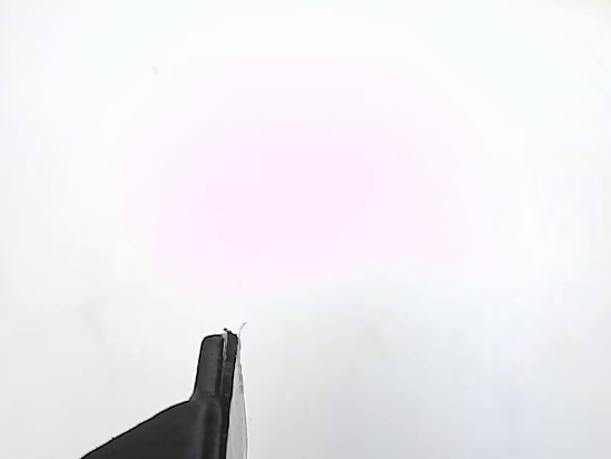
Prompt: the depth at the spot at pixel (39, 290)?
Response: About 30.3 cm

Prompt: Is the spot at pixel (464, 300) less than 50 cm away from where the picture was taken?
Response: Yes

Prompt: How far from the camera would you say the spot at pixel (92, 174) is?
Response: About 32.8 cm

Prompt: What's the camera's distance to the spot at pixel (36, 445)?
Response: About 27.1 cm

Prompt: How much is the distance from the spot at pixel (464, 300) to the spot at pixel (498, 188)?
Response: About 5.2 cm

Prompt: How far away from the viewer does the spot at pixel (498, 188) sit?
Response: About 30.6 cm

